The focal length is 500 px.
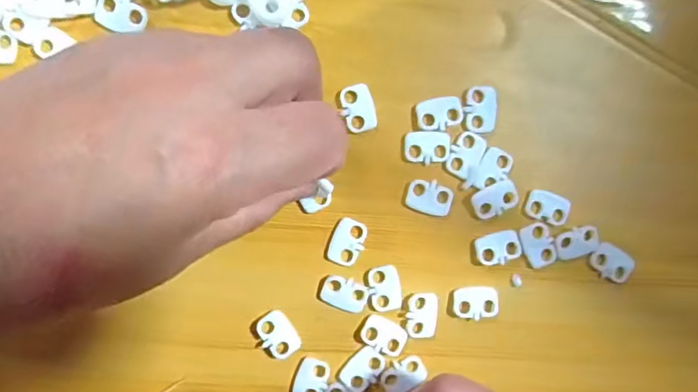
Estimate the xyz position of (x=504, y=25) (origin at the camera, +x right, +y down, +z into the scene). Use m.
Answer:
(0.062, -0.069, 0.203)

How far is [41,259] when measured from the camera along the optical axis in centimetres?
11.3

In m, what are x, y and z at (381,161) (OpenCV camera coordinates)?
(0.013, -0.014, 0.202)

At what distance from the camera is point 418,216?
20.4cm

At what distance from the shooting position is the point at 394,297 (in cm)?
20.4

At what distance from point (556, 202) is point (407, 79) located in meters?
0.08

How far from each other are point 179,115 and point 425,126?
0.352ft

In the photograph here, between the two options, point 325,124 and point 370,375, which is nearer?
point 325,124

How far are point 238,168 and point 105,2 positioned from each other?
0.11 metres

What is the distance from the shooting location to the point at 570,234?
20.9 cm

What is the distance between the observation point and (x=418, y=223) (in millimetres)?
204

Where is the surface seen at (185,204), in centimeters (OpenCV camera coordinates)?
(-3.9, 0.2, 12.0)

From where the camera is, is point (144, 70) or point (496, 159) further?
point (496, 159)

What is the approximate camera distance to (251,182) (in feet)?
0.43

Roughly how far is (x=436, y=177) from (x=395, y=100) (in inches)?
1.38

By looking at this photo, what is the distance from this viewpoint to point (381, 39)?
201mm

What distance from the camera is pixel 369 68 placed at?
20.1 cm

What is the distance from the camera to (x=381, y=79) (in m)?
0.20

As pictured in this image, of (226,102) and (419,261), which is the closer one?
(226,102)

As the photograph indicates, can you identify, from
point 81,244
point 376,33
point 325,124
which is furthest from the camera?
point 376,33

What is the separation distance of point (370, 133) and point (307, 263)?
0.189 feet

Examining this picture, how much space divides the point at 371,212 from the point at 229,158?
3.51 inches

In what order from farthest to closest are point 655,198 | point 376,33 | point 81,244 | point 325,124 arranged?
point 655,198
point 376,33
point 325,124
point 81,244
